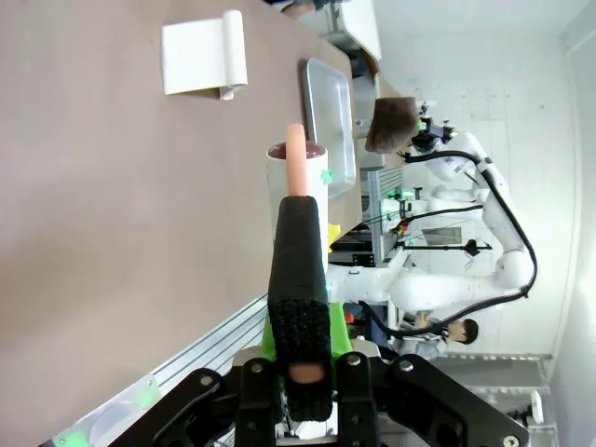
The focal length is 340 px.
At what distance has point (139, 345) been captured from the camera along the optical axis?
1.237ft

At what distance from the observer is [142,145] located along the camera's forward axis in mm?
374

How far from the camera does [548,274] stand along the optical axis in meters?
3.312

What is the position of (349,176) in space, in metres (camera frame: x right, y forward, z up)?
(0.144, 1.052, 0.206)

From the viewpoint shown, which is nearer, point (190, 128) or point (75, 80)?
point (75, 80)

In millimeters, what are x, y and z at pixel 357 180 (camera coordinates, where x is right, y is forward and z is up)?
(184, 1153, 213)

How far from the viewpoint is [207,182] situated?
1.602 feet

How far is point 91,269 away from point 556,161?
414.1cm

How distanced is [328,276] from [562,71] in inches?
147.11

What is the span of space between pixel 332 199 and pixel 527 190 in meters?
3.398

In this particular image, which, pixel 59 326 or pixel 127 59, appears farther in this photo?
pixel 127 59

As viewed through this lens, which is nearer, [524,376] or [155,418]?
[155,418]

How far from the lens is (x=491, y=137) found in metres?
3.304

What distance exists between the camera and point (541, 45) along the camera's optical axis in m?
2.625

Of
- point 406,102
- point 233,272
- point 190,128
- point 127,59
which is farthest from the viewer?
point 406,102

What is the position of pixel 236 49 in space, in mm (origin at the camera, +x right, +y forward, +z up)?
(-90, 387, 251)

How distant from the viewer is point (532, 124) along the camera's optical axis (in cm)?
300.1

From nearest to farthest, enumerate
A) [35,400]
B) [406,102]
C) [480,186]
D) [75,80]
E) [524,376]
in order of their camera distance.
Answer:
1. [35,400]
2. [75,80]
3. [406,102]
4. [480,186]
5. [524,376]

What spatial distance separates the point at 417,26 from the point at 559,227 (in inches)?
112.14

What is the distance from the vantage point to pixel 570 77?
256.7cm

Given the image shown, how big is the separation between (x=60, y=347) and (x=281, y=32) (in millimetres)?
729

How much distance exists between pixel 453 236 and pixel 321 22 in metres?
2.138

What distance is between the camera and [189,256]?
18.15 inches
